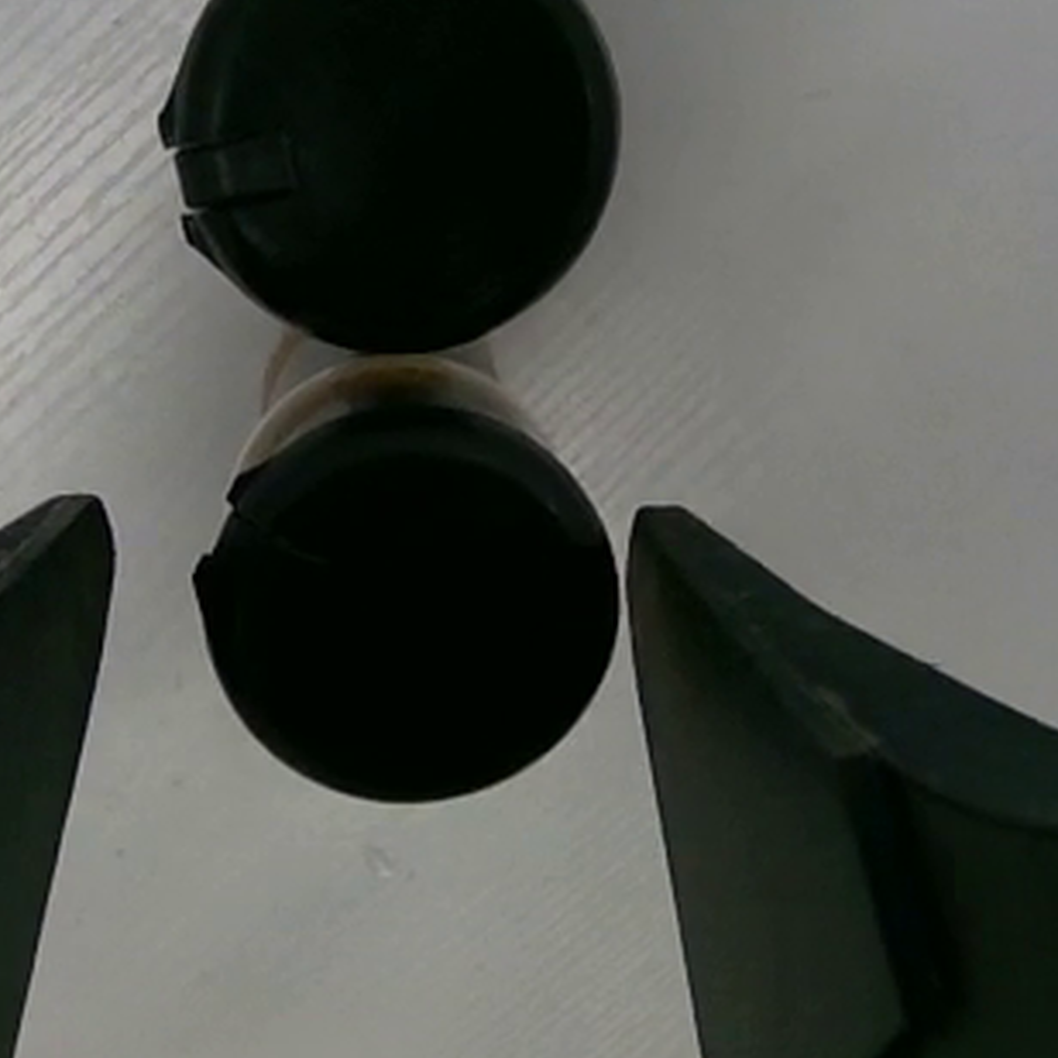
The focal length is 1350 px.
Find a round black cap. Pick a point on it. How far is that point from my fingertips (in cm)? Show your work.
Where the fingertips would meet: at (369, 528), depth ≈ 14.9 cm
Round black cap: at (410, 595), depth ≈ 12.8 cm
Forward = object depth - fingertip depth = 12.8 - 14.9 = -2.1 cm
Right of the fingertips ≈ 0.5 cm
Down from the fingertips ≈ 0.4 cm
Distance = √(forward² + right² + down²) = √((-2.1)² + 0.5² + 0.4²) = 2.2 cm
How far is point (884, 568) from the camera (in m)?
0.243
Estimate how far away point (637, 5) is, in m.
0.219
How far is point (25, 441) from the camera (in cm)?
22.7
